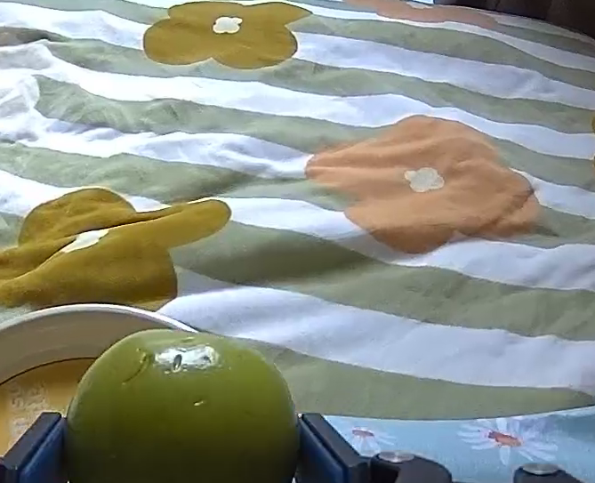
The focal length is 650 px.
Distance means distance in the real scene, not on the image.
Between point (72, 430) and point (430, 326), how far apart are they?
55.1 cm

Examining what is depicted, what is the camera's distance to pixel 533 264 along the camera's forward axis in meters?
0.699

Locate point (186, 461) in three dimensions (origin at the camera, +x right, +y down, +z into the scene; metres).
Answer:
(-0.019, 0.039, 0.112)

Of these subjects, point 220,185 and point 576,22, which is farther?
point 576,22

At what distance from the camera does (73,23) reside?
1064mm

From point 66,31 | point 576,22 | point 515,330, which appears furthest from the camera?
point 576,22

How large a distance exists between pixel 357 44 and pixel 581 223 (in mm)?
476

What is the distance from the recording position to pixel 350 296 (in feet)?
2.176

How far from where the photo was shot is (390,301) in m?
0.660

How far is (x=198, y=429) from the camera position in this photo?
11.4 cm

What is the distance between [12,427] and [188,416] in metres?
0.261

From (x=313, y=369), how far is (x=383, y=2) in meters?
0.837

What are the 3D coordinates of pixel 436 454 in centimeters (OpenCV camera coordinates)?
(7.8, 11.3, 34.3)

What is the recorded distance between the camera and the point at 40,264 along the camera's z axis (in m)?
0.683

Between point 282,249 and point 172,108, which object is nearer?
point 282,249

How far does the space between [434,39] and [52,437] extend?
1.056 metres

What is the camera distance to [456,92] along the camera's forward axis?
963 mm

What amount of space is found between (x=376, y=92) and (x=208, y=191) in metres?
0.321

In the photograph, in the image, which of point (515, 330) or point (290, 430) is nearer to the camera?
point (290, 430)

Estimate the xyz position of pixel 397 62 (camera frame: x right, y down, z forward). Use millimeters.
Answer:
(161, -277, 1007)

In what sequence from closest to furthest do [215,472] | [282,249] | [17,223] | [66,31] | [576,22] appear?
[215,472]
[282,249]
[17,223]
[66,31]
[576,22]

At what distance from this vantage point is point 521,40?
1.111 m

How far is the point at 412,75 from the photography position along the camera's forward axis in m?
0.983
